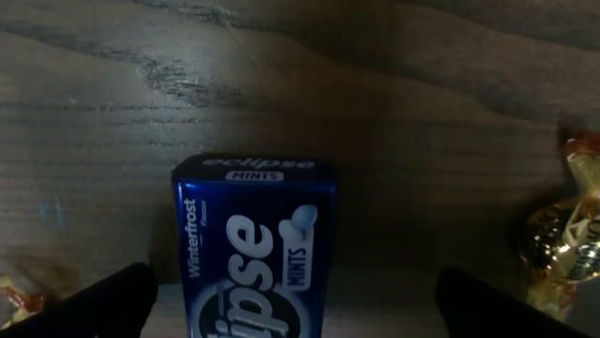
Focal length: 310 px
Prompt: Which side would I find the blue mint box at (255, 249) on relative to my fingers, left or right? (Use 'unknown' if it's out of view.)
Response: left

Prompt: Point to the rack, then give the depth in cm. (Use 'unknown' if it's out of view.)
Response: unknown

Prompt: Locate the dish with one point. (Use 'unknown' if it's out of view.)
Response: unknown

